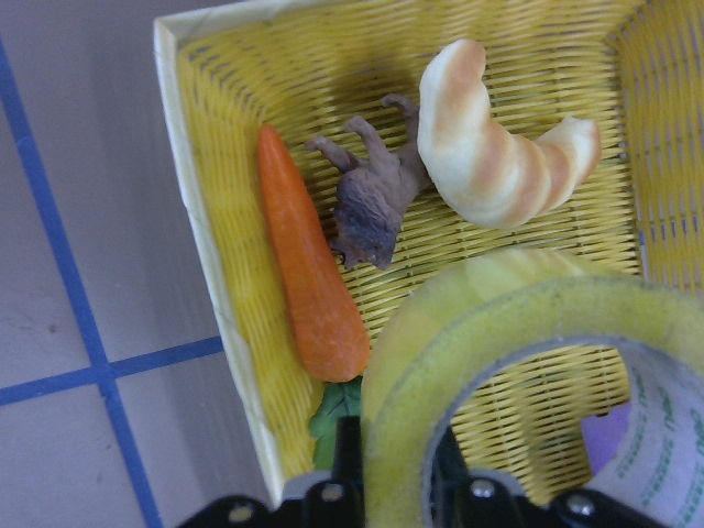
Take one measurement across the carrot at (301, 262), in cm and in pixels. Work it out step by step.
True size ≈ 12.9 cm
Edges: (257, 148), (346, 379)
Size in pixels = sqrt((346 - 257)^2 + (379 - 148)^2) = 248 px
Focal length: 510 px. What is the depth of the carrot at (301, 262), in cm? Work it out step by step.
Distance = focal length * true size / size in pixels = 510 * 12.9 / 248 = 26.5 cm
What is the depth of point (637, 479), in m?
0.164
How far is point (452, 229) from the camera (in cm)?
30.7
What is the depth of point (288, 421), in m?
0.264
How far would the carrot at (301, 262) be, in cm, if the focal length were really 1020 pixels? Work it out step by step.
Distance = focal length * true size / size in pixels = 1020 * 12.9 / 248 = 53.1 cm
